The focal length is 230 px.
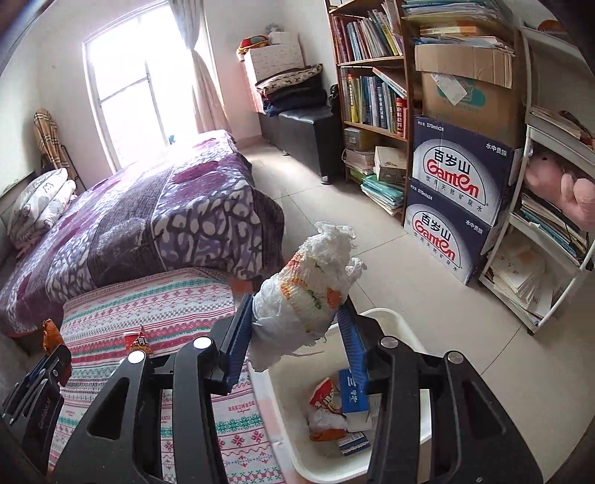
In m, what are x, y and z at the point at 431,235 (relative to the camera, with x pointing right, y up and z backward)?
(0.475, 0.027, -0.713)

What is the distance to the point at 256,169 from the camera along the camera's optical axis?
164.9 centimetres

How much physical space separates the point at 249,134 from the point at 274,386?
2.47 m

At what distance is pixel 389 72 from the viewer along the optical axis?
63.6 centimetres

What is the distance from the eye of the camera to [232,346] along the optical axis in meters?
0.08

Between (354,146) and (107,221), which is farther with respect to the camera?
(354,146)

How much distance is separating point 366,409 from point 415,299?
0.38m

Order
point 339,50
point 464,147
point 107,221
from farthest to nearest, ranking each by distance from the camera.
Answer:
point 339,50
point 107,221
point 464,147

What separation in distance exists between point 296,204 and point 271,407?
995mm

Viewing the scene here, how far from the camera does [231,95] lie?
193.4cm

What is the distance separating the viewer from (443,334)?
513 millimetres

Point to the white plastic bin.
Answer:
(391, 320)

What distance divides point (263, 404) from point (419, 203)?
76.4cm

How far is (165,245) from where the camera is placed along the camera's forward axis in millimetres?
505

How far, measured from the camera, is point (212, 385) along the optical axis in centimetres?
6.1

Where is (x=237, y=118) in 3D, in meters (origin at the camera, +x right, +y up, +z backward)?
(-0.632, 1.319, -2.108)

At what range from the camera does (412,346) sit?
28.2 centimetres

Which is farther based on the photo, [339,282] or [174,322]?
[174,322]
